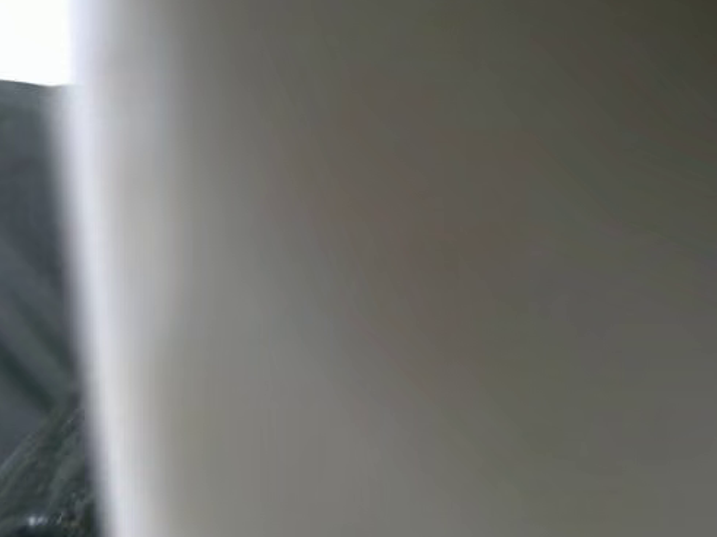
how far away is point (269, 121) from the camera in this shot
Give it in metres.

0.092

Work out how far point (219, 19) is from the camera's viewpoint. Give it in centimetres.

8.0

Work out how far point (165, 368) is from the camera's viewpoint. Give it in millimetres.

66

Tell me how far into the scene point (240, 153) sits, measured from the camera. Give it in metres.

0.077

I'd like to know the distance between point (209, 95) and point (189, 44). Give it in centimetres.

0.8

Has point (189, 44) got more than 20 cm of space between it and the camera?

Nope

